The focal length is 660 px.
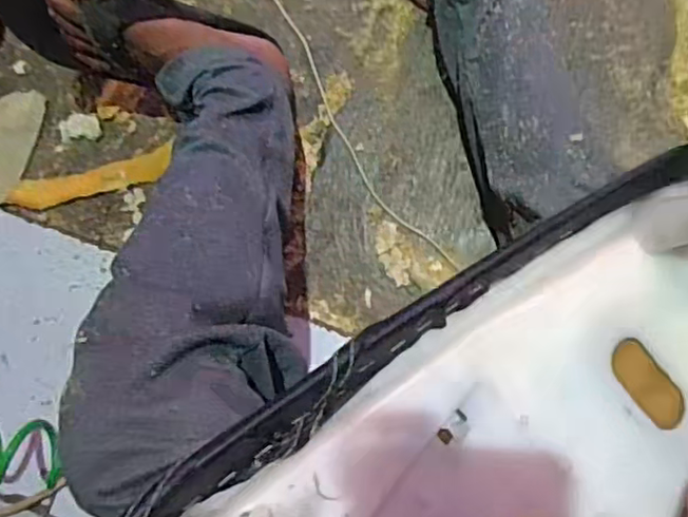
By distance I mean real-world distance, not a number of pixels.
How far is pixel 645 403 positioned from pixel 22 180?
67.8cm

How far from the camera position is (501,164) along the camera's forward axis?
1.906 feet

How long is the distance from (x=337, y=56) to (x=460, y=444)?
498mm

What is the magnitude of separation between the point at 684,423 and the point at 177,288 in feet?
1.079

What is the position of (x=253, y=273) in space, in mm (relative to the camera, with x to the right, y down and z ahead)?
(-63, 12, 480)

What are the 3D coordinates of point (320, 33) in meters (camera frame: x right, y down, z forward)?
(-0.022, -0.239, 0.730)

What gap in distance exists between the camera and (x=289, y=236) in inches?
28.26

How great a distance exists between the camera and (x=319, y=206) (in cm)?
71.8

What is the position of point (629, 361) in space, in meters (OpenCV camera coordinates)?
(0.176, 0.063, 0.385)

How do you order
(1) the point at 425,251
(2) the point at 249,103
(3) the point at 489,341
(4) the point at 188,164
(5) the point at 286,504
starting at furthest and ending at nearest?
(1) the point at 425,251, (2) the point at 249,103, (4) the point at 188,164, (3) the point at 489,341, (5) the point at 286,504

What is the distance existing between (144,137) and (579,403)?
0.555m

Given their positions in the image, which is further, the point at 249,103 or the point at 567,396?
the point at 249,103

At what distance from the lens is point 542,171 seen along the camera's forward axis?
542 millimetres

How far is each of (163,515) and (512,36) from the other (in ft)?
1.574

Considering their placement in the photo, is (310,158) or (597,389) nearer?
(597,389)

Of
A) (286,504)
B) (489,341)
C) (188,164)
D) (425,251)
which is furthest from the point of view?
(425,251)

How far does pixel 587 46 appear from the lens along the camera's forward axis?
68.3 cm

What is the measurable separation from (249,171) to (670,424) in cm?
36.4

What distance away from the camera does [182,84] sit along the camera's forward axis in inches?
24.16

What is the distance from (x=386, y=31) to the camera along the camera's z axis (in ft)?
2.354

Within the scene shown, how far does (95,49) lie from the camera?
24.91 inches

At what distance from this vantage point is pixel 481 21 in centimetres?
60.2

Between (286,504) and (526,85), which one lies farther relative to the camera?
(526,85)
